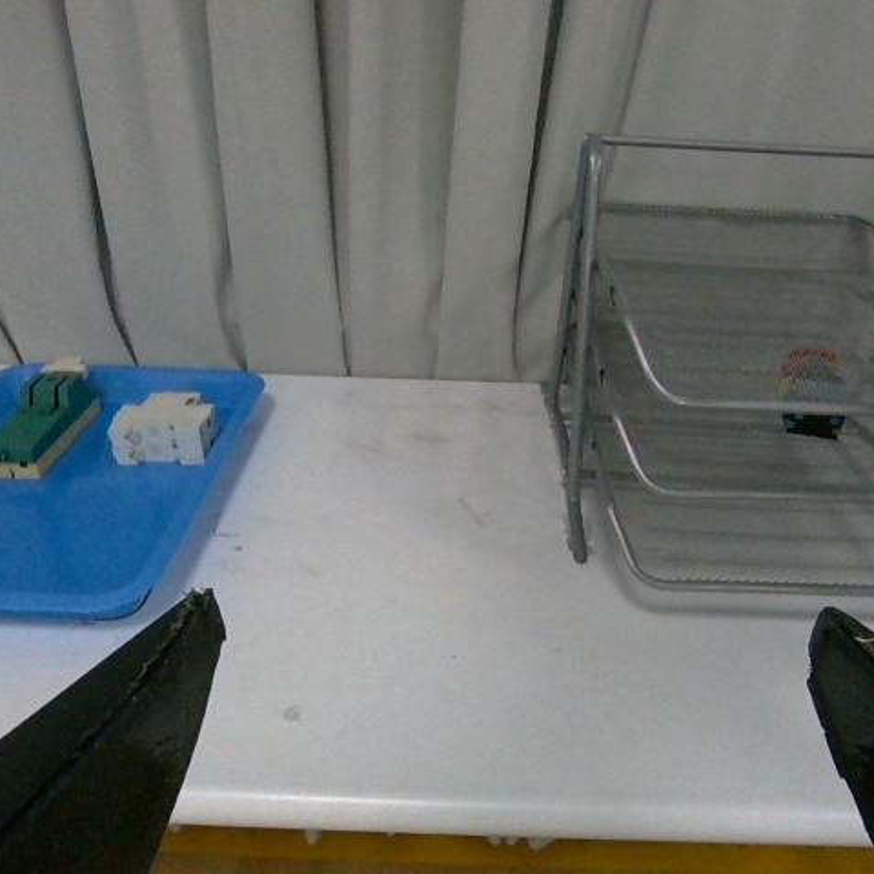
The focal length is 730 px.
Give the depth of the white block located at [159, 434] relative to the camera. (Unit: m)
0.61m
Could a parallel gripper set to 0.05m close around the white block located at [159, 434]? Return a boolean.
False
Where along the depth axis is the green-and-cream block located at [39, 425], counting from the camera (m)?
0.61m
